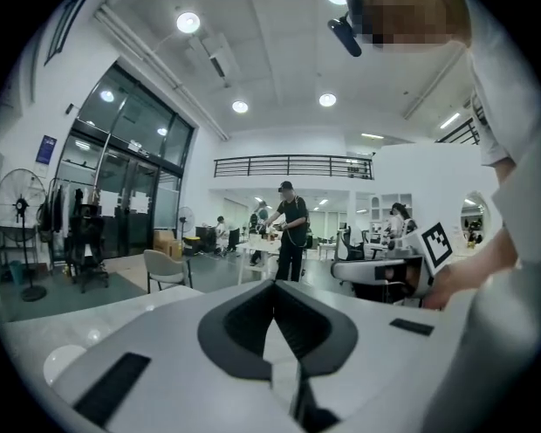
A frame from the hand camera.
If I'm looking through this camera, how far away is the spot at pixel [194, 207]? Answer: 4.30 meters
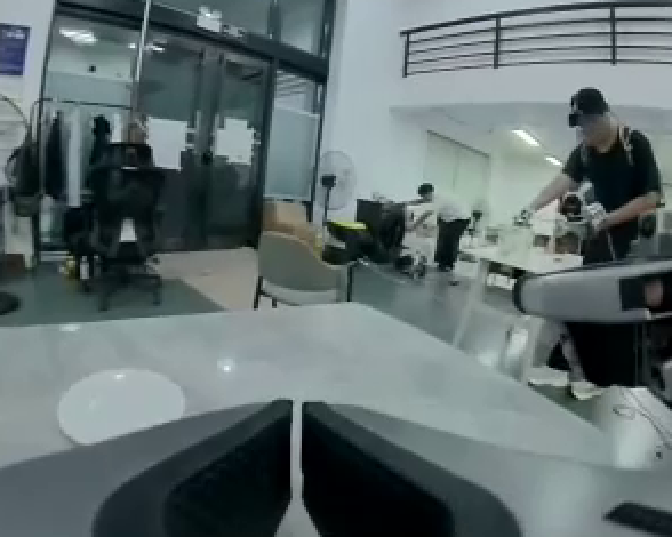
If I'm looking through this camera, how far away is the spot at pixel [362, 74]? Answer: 4.52 meters
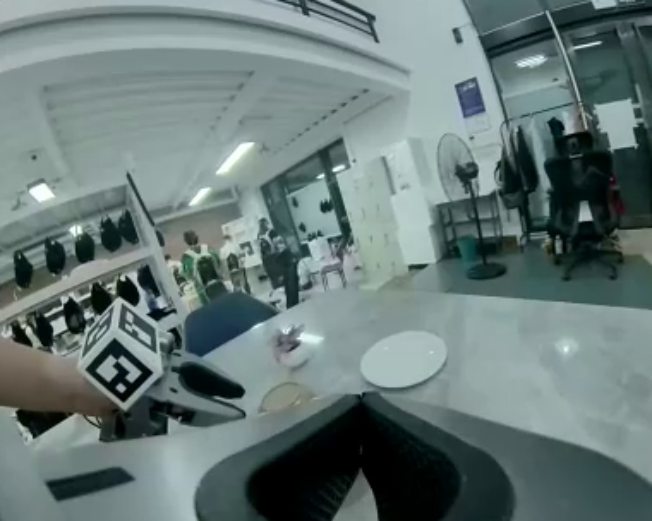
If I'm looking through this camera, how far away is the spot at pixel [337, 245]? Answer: 4.70 meters
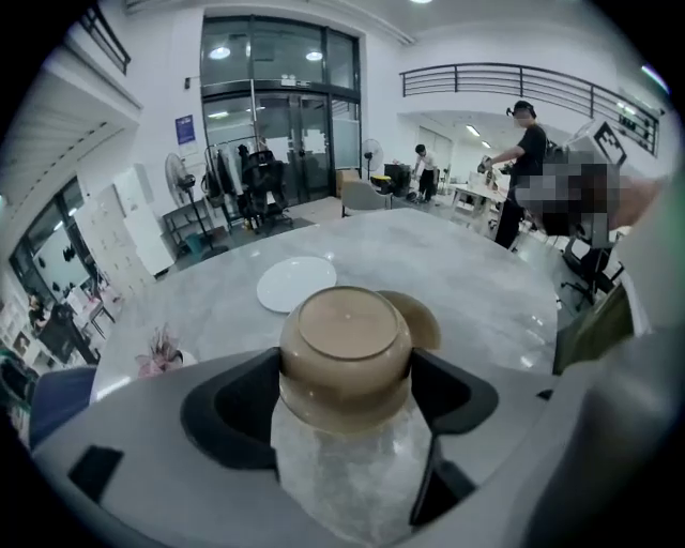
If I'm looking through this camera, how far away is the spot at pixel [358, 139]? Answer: 3.52 meters
